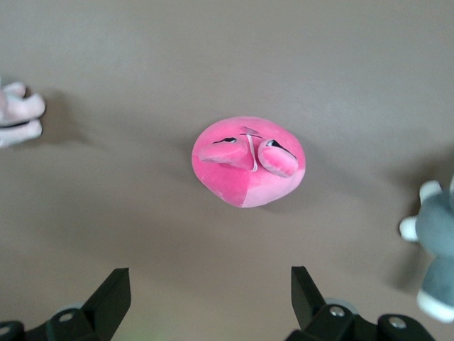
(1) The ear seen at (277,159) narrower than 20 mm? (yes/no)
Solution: No.
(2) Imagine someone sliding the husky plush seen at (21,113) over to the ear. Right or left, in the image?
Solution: Right.
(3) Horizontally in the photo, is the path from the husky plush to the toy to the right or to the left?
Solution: Right.
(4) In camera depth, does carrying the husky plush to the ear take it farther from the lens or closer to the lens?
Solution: Closer.
